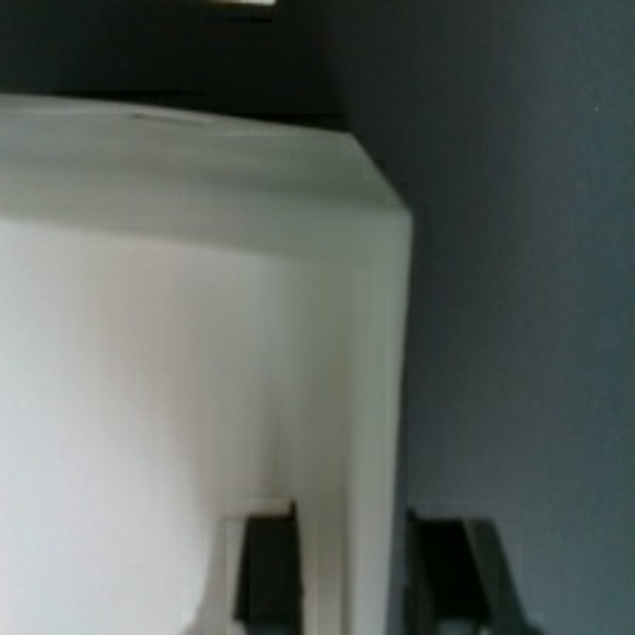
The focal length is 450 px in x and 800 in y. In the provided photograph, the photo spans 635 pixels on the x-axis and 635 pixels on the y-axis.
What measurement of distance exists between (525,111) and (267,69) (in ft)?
0.322

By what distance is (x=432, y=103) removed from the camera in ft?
0.559

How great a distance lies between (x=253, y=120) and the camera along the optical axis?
0.171m

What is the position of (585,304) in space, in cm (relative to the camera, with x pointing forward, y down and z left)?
(18.1, -0.2, -10.6)

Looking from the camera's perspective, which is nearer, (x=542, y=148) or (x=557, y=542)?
(x=542, y=148)

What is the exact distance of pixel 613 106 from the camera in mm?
171

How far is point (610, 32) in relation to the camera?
6.59 inches

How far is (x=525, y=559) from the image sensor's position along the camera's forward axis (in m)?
0.197

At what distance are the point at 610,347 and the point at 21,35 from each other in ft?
0.788

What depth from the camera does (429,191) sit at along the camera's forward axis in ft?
0.574

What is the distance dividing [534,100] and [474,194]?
1.13 inches

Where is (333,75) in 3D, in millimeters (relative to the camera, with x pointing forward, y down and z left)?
(169, -50, -4)

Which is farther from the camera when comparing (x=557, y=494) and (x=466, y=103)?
(x=557, y=494)

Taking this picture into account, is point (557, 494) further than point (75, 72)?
Yes

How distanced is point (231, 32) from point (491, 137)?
0.101 metres

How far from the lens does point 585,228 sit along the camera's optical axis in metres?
0.177

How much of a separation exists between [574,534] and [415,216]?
0.349ft

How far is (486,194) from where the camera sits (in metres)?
0.175

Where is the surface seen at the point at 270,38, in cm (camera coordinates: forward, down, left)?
(16.7, -5.7, 1.9)

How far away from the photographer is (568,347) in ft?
0.603
